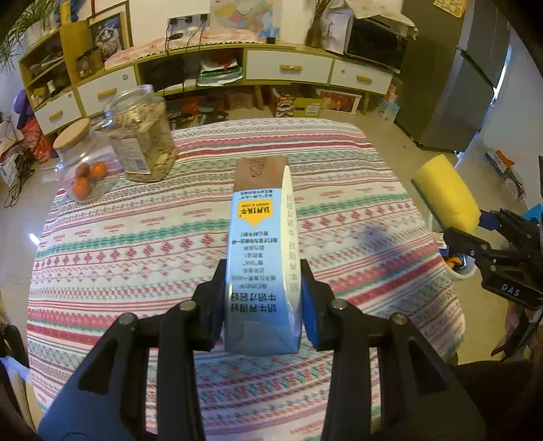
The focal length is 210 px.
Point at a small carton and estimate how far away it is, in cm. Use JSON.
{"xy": [263, 296], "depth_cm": 9.1}
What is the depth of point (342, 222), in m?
0.296
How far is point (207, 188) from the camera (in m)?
0.314
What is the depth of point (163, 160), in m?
0.312
